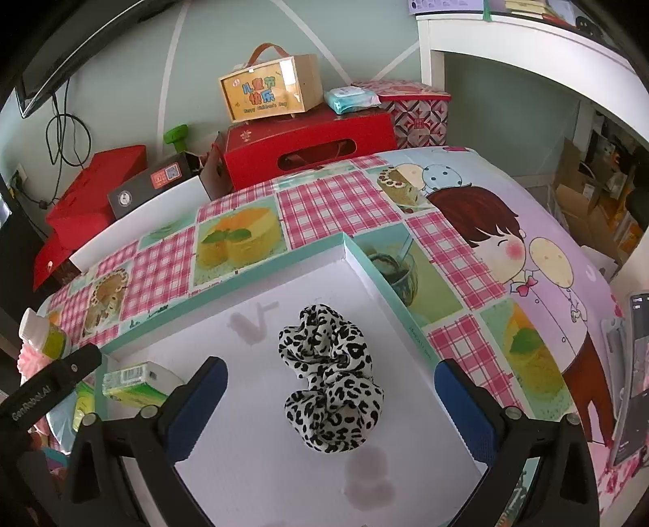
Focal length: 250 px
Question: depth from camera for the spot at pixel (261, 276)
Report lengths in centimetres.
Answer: 21.3 centimetres.

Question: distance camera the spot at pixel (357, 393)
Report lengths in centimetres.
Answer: The spot at pixel (357, 393) sits about 12.2 centimetres away.

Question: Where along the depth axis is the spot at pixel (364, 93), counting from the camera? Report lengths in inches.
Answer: Estimated at 15.4 inches.

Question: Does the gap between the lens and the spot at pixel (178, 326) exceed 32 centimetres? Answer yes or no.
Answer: No.

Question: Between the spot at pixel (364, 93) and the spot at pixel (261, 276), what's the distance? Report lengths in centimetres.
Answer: roughly 44.1 centimetres

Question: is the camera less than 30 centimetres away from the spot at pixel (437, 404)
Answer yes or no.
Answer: Yes.

